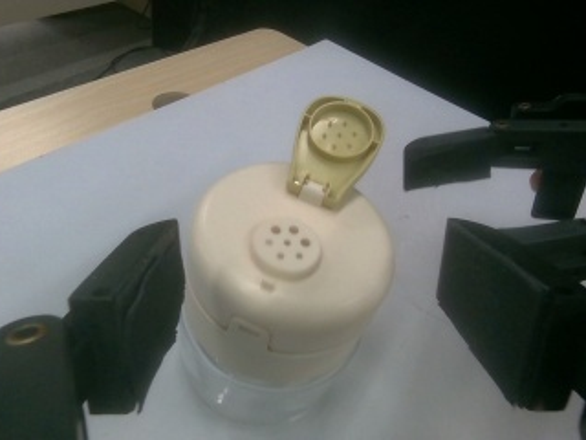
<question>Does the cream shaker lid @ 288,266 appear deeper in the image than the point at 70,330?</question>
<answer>Yes</answer>
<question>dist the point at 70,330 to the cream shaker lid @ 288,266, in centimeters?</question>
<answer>7.5</answer>
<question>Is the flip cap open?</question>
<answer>Yes, it's open.</answer>
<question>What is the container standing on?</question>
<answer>It is standing on a pale, white-looking flat surface.</answer>
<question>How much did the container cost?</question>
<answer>Can't tell from the photo.</answer>
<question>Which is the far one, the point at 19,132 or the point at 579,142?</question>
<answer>point at 19,132</answer>
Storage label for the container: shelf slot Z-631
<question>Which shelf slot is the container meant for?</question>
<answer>The container is meant for shelf slot Z-631.</answer>
